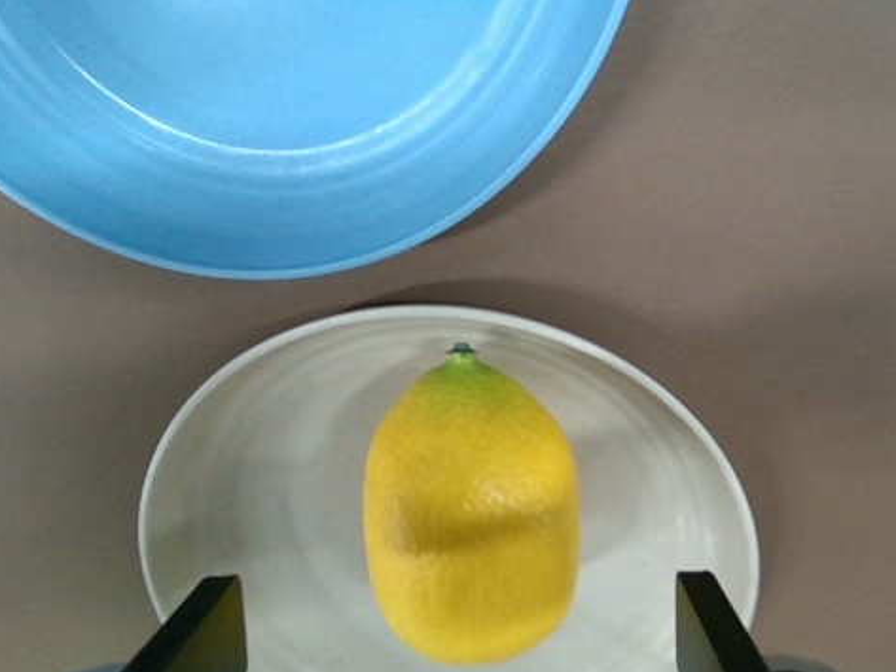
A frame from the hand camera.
[request] open gripper how much for the lemon in m?
[reply] 0.056 m
[request] Can u tell how long the lemon is
Use m.
[reply] That's around 0.082 m.
[request] Quick one: depth of the lemon in m?
[reply] Somewhere near 0.179 m.
